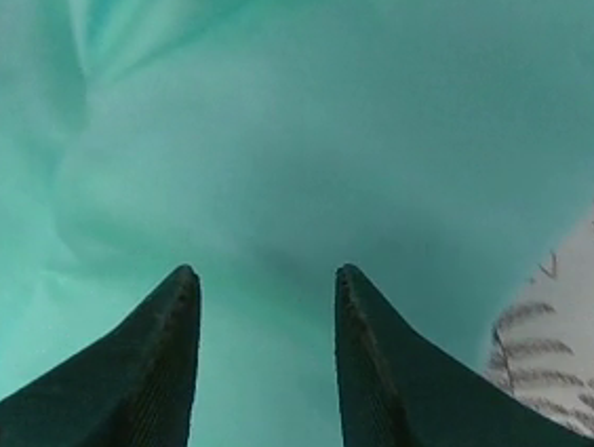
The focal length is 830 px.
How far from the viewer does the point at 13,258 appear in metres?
0.23

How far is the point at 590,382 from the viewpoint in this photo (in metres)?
0.19

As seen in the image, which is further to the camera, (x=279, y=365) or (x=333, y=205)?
(x=279, y=365)

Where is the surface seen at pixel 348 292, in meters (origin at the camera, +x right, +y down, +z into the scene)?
(0.008, 0.011, 0.130)

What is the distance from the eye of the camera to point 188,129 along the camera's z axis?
0.18m

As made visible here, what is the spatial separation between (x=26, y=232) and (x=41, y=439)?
16.4 centimetres

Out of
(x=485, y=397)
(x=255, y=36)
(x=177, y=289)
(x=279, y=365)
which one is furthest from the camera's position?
(x=279, y=365)

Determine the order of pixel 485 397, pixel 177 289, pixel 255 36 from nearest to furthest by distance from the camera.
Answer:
1. pixel 485 397
2. pixel 177 289
3. pixel 255 36

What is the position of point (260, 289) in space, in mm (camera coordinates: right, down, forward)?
(-9, 15, 195)

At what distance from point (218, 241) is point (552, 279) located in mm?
76

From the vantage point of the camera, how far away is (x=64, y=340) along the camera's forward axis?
0.739 feet

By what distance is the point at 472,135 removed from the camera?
181mm

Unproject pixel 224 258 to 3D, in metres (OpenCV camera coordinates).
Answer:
(-0.017, 0.008, 0.190)

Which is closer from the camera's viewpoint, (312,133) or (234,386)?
(312,133)

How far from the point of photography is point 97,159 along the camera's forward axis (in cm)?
18.4

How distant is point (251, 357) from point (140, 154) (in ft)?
0.20

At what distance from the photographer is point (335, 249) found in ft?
0.61

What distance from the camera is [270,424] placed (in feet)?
0.70

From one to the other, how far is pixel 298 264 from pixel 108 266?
5.1 cm

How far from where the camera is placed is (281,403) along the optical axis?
21.3 cm

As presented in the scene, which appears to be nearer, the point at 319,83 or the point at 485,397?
the point at 485,397

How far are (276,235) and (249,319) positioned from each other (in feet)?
0.09

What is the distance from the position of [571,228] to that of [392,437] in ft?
0.38
